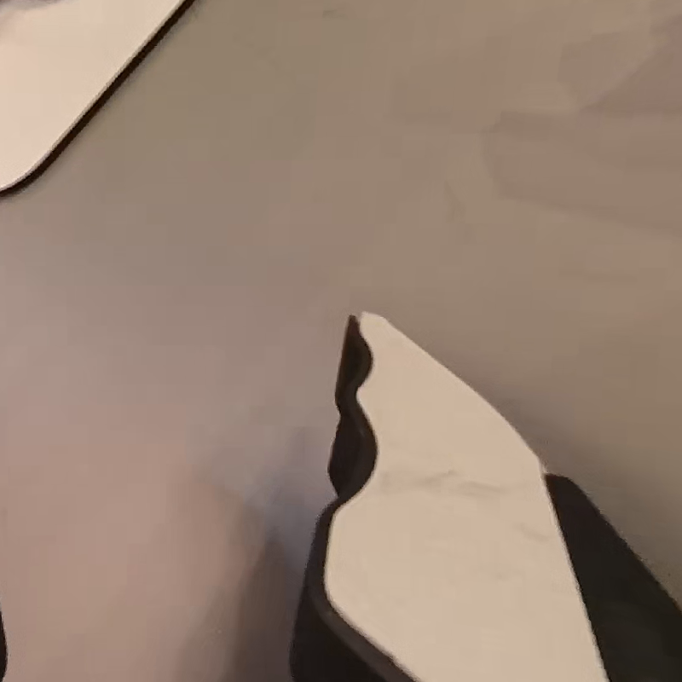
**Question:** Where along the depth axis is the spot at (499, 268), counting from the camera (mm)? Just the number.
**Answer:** 169

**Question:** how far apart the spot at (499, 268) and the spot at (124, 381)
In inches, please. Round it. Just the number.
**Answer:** 4

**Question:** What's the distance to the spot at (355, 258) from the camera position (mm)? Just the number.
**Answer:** 180

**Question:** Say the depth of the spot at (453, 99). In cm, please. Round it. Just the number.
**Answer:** 19

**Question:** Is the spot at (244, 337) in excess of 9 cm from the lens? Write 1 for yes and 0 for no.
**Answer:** 1

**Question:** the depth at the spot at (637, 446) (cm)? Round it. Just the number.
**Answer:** 15

